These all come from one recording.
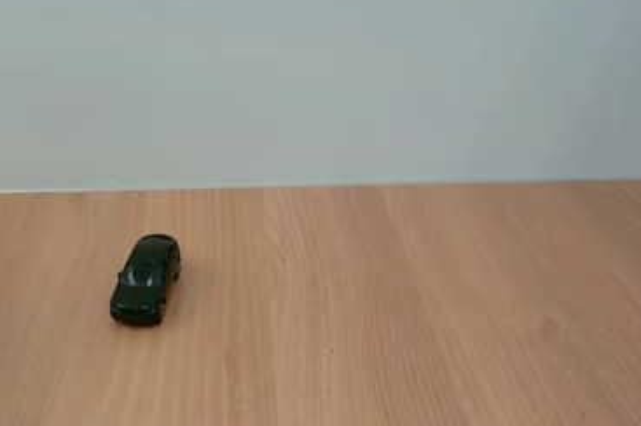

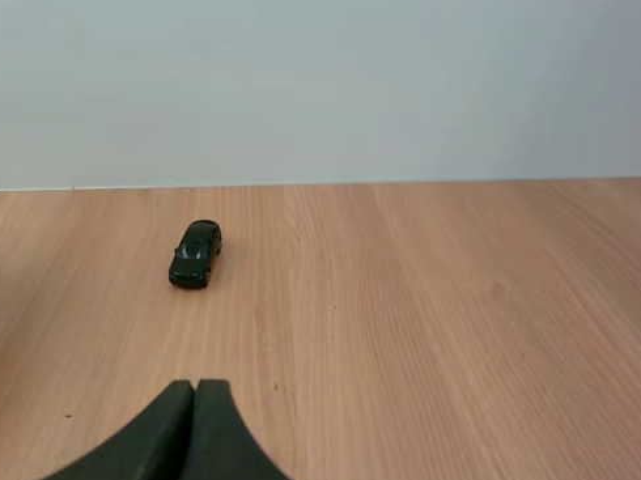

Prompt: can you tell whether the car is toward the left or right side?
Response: left

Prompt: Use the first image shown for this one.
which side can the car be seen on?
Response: left

